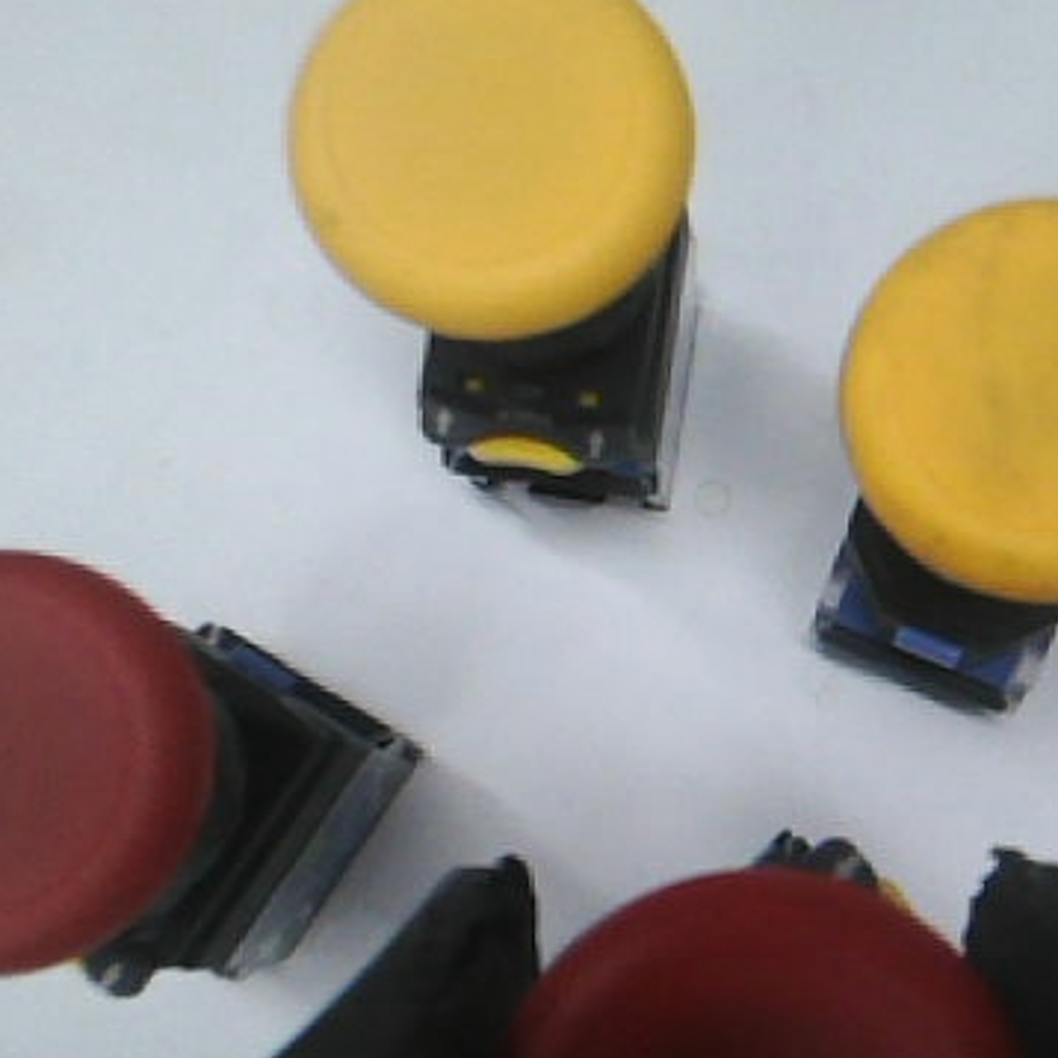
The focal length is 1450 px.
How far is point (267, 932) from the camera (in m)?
0.18
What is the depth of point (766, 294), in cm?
21.3
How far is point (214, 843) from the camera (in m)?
0.14
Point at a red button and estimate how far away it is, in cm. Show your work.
Pixel: (7, 719)
Opposite edges: (7, 554), (7, 970)
Apparent span = 970 - 554 = 416 px
Real span ≈ 3.7 cm
Depth = focal length × real span / apparent span = 1450 × 3.7 / 416 = 12.9 cm
